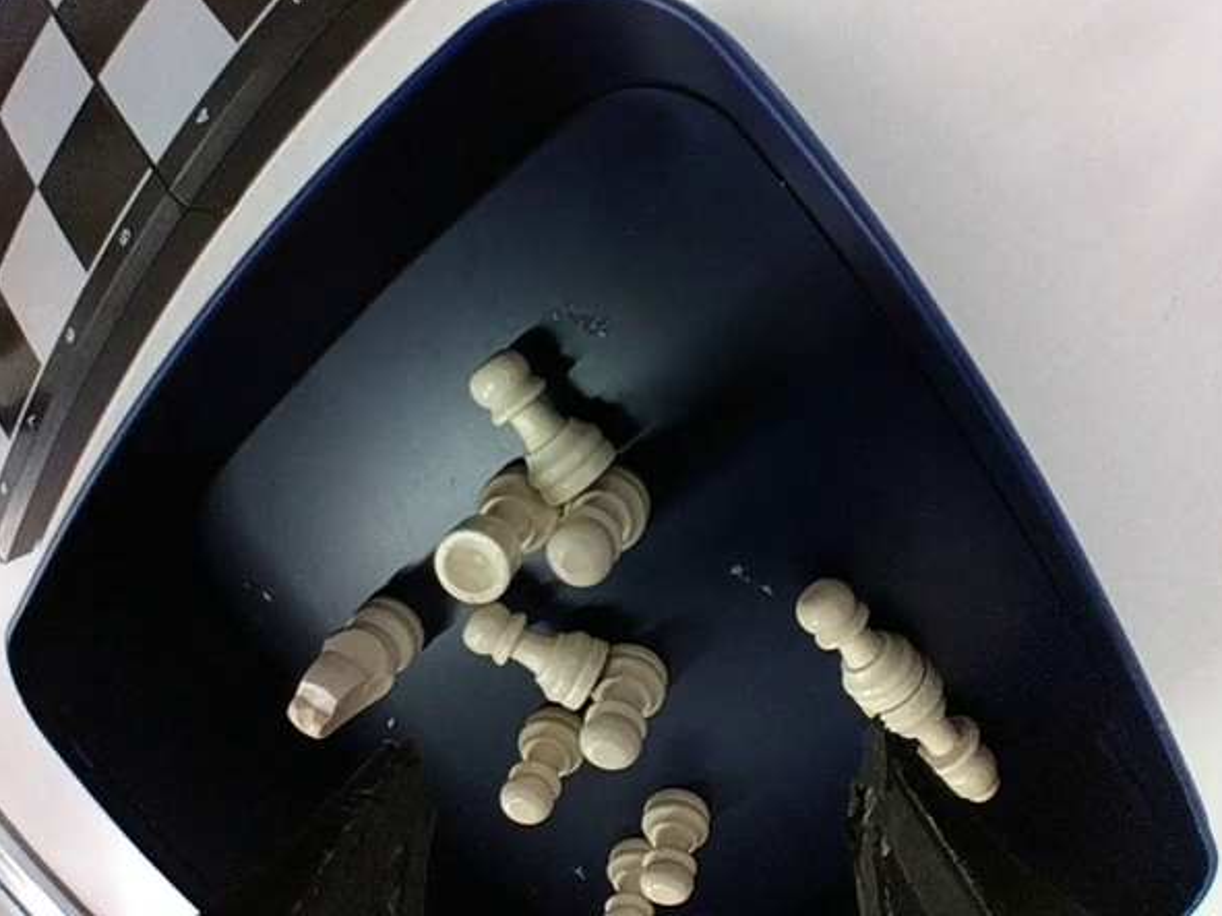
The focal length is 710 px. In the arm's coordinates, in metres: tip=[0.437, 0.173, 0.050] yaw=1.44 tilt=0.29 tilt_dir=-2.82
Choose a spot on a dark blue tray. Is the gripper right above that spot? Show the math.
Dark blue tray: pixel (588, 187)
Going straight down, the gripper lands at: (666, 626)
Gap right in the picture: about -0.014 m
Gap up in the picture: about 0.087 m
Picture right, in the arm's axes = (cos(yaw), sin(yaw)) = (cos(1.44), sin(1.44)) = (0.130, 0.991)
Picture up, in the arm's axes = (-sin(yaw), cos(yaw)) = (-0.991, 0.130)
Move = gap right * picture right + gap up * picture up = -0.014 * (0.130, 0.991) + 0.087 * (-0.991, 0.130) = (-0.088, -0.003) m
Goal = tip + move = (0.437, 0.173) + (-0.088, -0.003) = (0.349, 0.170) m
Distance to move = sqrt((-0.088)^2 + (-0.003)^2) = 0.088 m
Lined up (within 0.02 m)? 0.088 >= 0.02, so no
